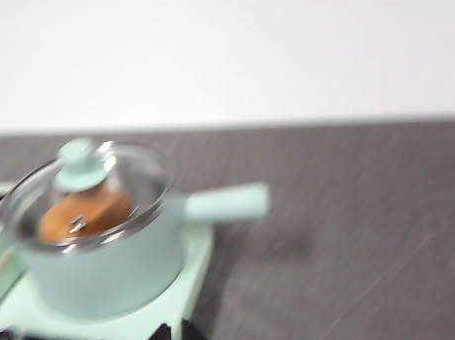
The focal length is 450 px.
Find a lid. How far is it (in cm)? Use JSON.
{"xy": [129, 168], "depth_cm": 44.2}
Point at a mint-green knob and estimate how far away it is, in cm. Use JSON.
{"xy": [82, 171], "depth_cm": 38.3}
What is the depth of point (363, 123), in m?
0.710
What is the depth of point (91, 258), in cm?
35.7
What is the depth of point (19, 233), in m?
0.406
